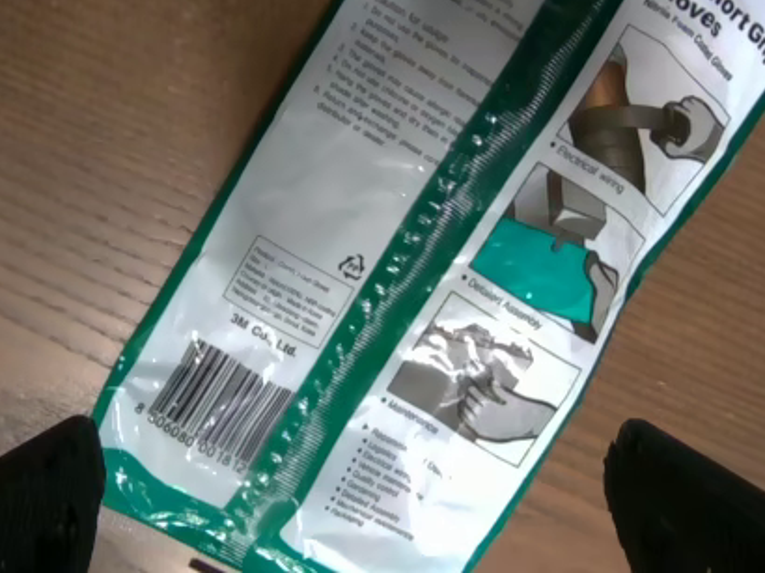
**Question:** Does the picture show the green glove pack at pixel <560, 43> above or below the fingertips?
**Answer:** above

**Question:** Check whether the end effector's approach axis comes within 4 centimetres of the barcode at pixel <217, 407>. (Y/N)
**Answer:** N

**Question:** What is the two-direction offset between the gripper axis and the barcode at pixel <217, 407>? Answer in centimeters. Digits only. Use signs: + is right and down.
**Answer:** [-4.2, 6.0]

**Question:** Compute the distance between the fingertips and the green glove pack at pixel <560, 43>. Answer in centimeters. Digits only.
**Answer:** 13.8

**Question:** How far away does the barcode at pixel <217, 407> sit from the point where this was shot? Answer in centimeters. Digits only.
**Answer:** 19.1

